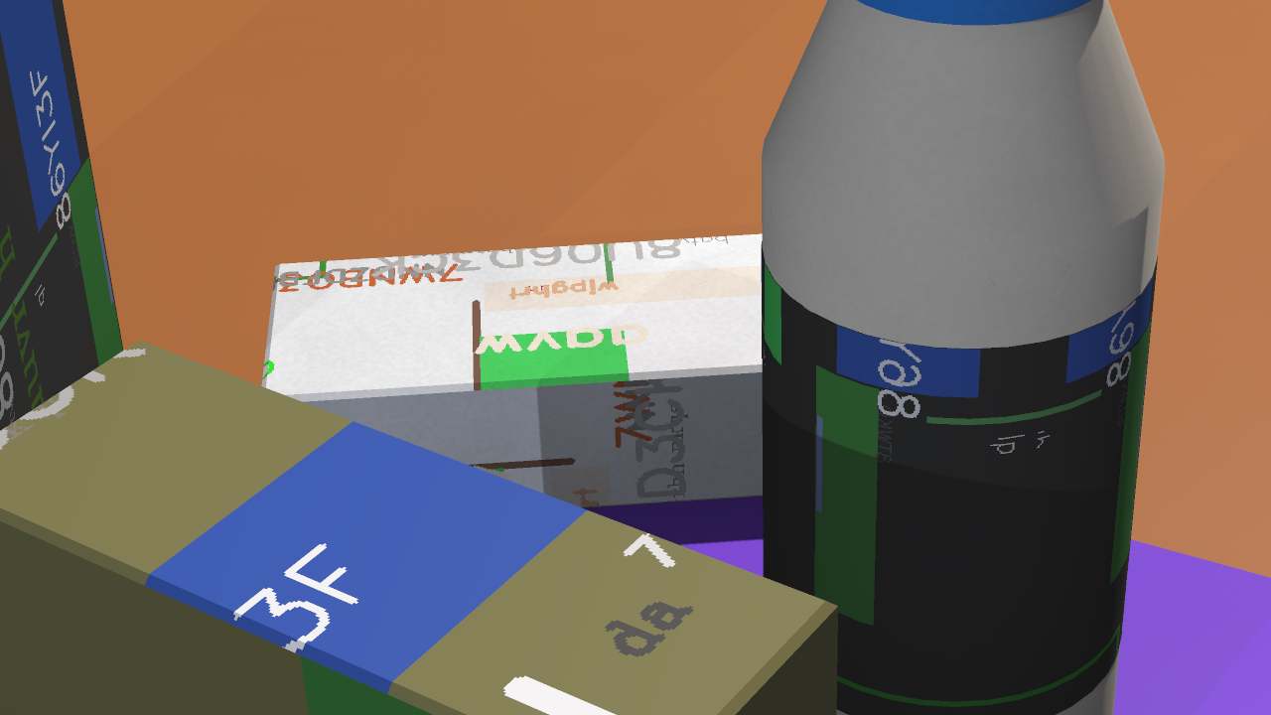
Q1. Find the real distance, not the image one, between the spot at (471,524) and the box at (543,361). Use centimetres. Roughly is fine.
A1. 12 centimetres.

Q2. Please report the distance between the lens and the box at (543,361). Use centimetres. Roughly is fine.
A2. 34 centimetres.

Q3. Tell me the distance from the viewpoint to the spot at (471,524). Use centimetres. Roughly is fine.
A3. 23 centimetres.

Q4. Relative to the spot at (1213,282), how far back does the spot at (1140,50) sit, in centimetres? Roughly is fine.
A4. 7 centimetres.

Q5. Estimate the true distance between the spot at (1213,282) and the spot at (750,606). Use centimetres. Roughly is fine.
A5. 21 centimetres.

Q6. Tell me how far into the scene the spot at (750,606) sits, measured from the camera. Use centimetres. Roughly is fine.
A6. 21 centimetres.

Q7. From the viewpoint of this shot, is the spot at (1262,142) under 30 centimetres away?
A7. No.

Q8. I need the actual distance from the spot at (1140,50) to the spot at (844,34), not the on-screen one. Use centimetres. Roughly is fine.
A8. 23 centimetres.

